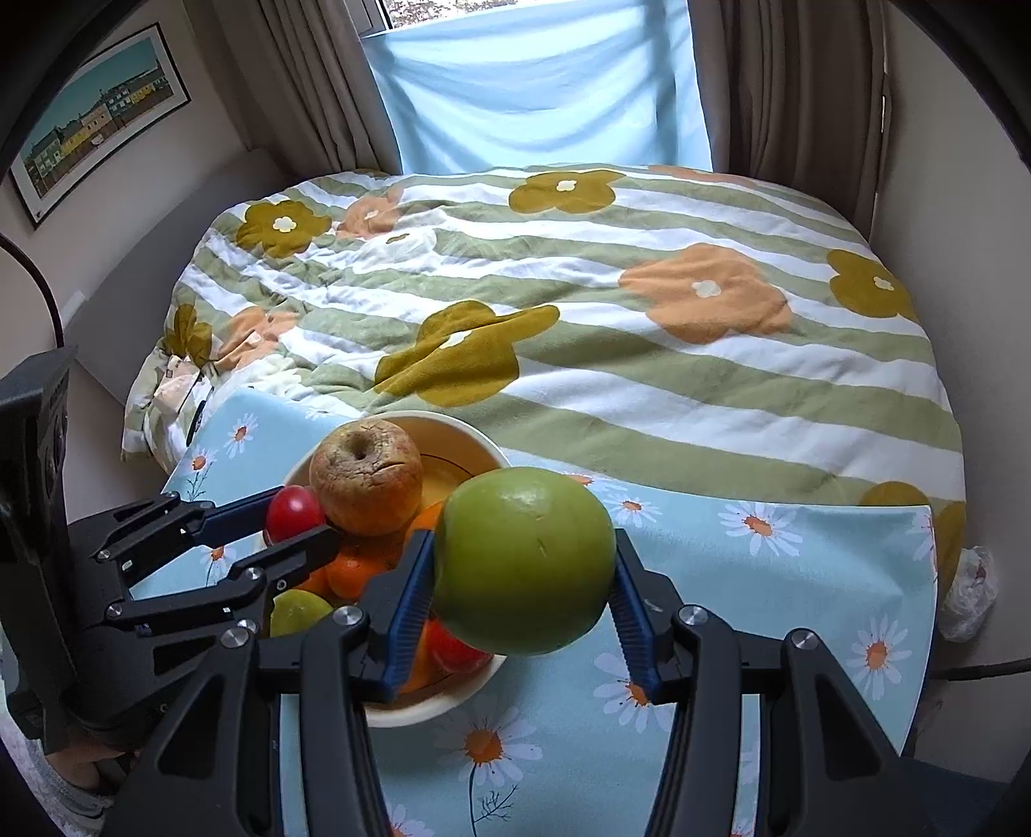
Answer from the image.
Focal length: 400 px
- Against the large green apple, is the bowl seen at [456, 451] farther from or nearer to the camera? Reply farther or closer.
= farther
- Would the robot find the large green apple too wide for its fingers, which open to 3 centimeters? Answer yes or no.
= Yes.
